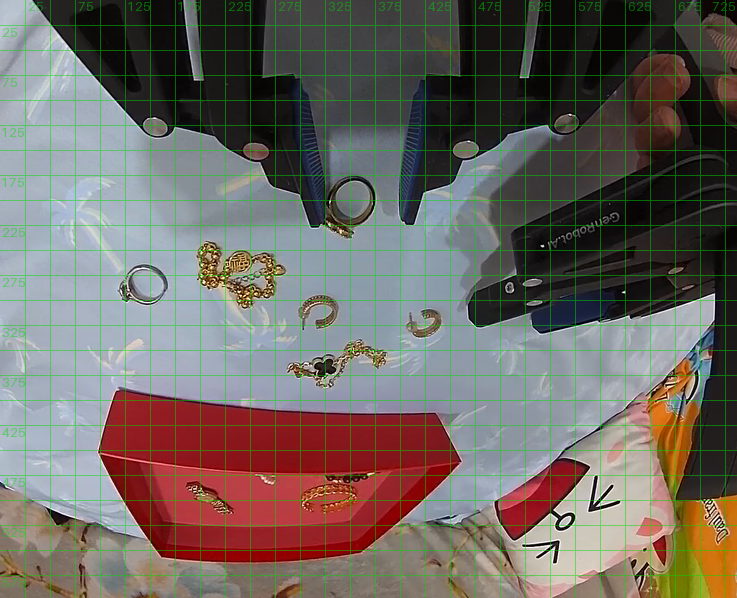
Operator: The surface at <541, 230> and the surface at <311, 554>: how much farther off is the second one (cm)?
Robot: The surface at <311, 554> is farther by 21.3 cm.
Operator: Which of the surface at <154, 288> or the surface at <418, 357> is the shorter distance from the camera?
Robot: The surface at <154, 288> is nearer the lens.
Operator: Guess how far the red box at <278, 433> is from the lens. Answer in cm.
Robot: Somewhere near 19.3 cm.
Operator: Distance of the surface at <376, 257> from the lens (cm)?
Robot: It's 15.2 cm away.
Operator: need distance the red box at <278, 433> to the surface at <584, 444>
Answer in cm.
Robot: Approximately 53.8 cm.
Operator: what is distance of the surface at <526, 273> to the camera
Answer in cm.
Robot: I'd say 10.2 cm.
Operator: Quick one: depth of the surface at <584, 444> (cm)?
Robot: 46.1 cm.
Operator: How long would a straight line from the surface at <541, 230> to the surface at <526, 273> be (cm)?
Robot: Approximately 1.5 cm.
